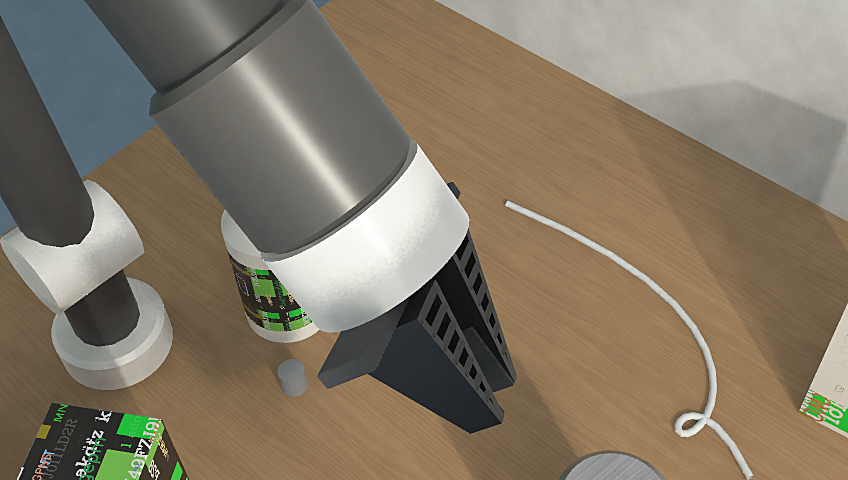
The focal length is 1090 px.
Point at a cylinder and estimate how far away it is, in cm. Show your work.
Pixel: (292, 377)
Edge pixels: (288, 360), (297, 395)
Span in pixels = √((297 − 288)² + (395 − 360)²) = 36 px
Real span ≈ 2.6 cm
Depth = focal length × real span / span in pixels = 1090 × 2.6 / 36 = 78.7 cm
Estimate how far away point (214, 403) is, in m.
0.778
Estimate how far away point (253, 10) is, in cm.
31.0
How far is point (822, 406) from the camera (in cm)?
73.4
